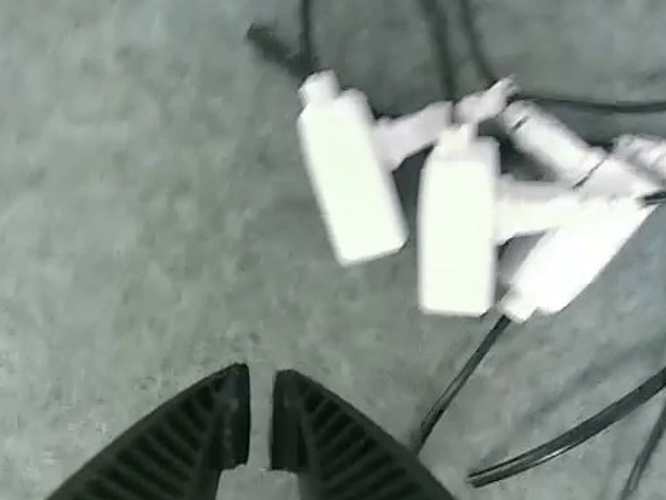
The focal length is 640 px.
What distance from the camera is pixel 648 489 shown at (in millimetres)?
238

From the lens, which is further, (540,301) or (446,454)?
(446,454)

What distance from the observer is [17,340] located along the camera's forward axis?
223mm

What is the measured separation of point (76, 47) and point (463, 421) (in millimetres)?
184

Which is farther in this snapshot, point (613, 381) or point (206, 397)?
point (613, 381)

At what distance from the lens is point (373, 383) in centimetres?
22.9

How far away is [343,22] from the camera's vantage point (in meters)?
0.216

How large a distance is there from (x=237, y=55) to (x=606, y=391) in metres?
0.174

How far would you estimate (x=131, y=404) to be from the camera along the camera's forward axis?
0.227 m

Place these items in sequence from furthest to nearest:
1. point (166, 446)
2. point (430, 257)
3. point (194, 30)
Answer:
1. point (194, 30)
2. point (430, 257)
3. point (166, 446)

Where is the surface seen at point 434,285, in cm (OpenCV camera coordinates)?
(3.1, 1.1, 19.7)

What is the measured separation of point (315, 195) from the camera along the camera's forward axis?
222 millimetres

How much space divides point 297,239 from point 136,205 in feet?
0.184

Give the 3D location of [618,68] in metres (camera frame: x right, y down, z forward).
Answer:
(0.094, -0.060, 0.220)

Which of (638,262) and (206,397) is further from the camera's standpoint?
(638,262)

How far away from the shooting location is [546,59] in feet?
0.719

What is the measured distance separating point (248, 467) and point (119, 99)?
136mm

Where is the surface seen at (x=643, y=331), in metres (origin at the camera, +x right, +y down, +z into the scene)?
(0.109, 0.029, 0.231)

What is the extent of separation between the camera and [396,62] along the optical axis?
0.715 ft

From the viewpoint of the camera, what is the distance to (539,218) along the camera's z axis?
0.197 meters

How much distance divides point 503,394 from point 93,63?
18.1 centimetres

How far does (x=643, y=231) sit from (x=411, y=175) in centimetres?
8.2

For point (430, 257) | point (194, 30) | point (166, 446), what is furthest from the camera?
point (194, 30)
